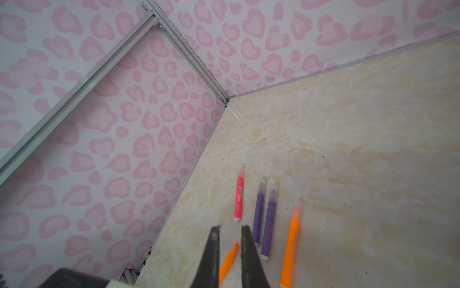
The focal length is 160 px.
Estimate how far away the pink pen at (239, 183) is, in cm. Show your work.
Actual size: about 14.6 cm
Endpoints: (237, 221), (241, 163)
Size in the image = sqrt((241 - 237)^2 + (221 - 163)^2) = 58 px
Distance = focal length * actual size / size in the image = 160 * 14.6 / 58 = 40.3 cm
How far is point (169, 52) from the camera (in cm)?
62.1
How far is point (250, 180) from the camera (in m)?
0.413
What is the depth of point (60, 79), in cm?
43.2
